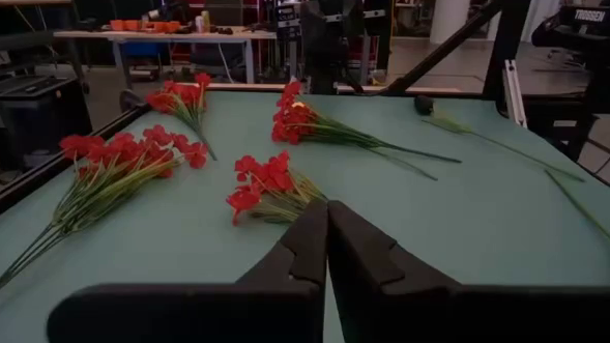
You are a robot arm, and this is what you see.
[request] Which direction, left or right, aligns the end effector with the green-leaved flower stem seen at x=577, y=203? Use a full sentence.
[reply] In this image, the green-leaved flower stem seen at x=577, y=203 sits on the gripper's right.
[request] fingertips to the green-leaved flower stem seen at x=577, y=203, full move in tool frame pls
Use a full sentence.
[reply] It's 31.5 cm to the right, 12.6 cm down and 25.3 cm forward in the gripper's frame.
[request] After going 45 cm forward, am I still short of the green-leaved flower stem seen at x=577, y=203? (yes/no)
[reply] no
